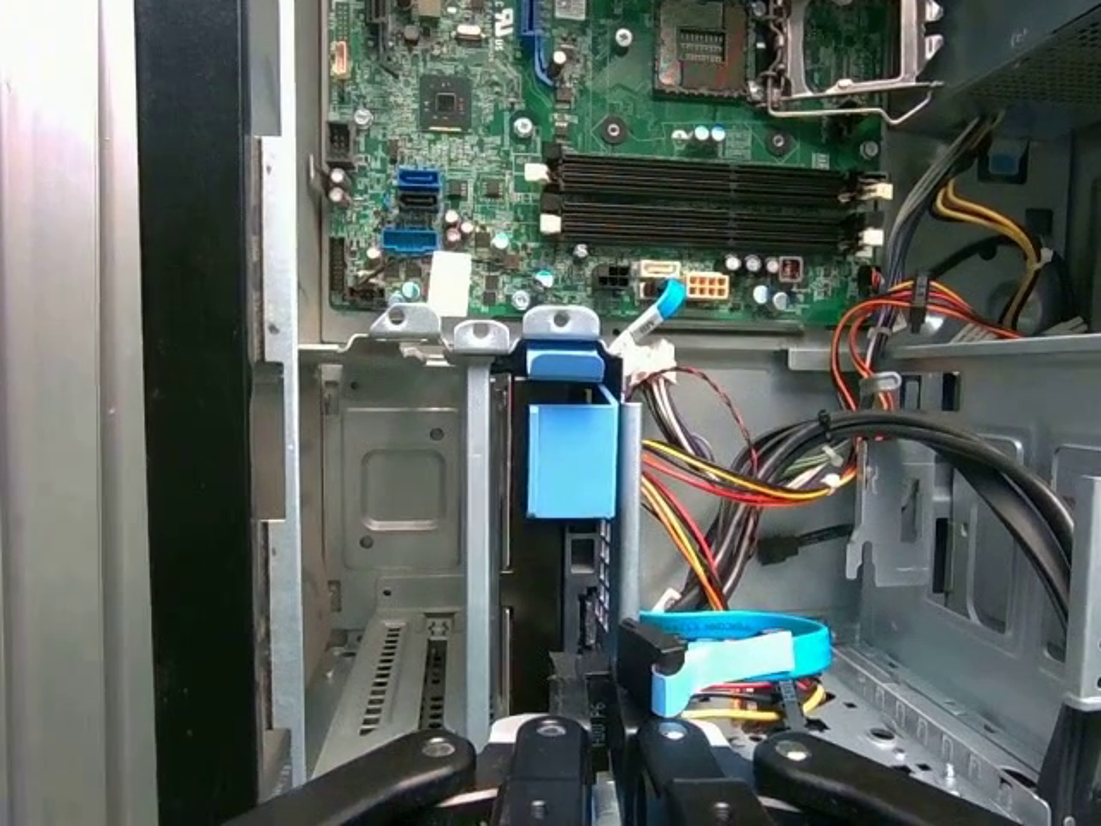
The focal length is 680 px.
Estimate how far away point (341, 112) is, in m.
0.277
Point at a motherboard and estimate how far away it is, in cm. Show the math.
Position in the image: (528, 154)
Endpoints: (322, 163), (878, 163)
Size in pixels = 878 − 322 = 556 px
Physical size ≈ 24.4 cm
Depth = focal length × physical size ÷ size in pixels = 680 × 24.4 ÷ 556 = 29.8 cm
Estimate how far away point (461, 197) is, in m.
0.286
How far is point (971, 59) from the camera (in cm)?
26.7
